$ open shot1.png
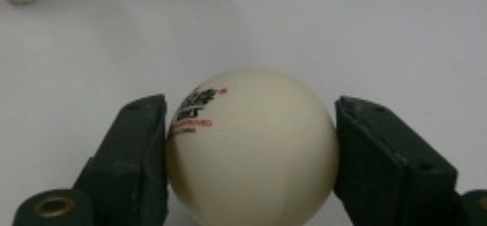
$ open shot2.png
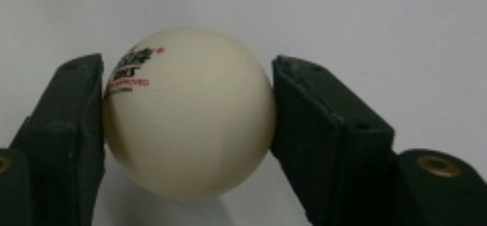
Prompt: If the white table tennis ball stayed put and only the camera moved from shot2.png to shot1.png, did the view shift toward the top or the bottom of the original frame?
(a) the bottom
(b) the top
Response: b

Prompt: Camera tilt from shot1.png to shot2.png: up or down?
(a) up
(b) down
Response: b

